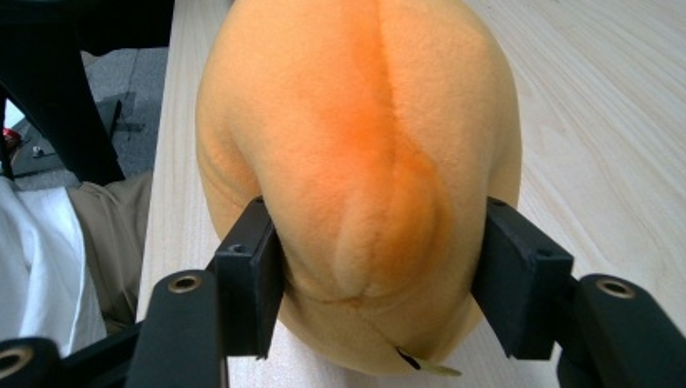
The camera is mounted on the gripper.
Operator: Please give distance of the spot at pixel (273,292) from the spot at pixel (37,240).
[1] 28 centimeters
[2] 14 centimeters
Robot: [1] 28 centimeters
Operator: The spot at pixel (273,292) closer than the spot at pixel (130,62)?
[1] No
[2] Yes
Robot: [2] Yes
Operator: How far away from the viewer does the spot at pixel (37,240) sit?
[1] 26 centimeters
[2] 43 centimeters
Robot: [1] 26 centimeters
Operator: What is the distance between the camera and the spot at pixel (183,159)?
[1] 24 centimeters
[2] 13 centimeters
Robot: [1] 24 centimeters
Operator: For the spot at pixel (540,372) and the spot at pixel (603,65), whose distance to the camera is larger?
[1] the spot at pixel (603,65)
[2] the spot at pixel (540,372)
Robot: [1] the spot at pixel (603,65)
Operator: Please compute the straight-line distance between the spot at pixel (540,372) and the spot at pixel (183,159).
[1] 23 centimeters
[2] 11 centimeters
Robot: [1] 23 centimeters
Operator: How far back from the lens is the spot at pixel (468,308)?
[1] 19 centimeters
[2] 10 centimeters
Robot: [2] 10 centimeters
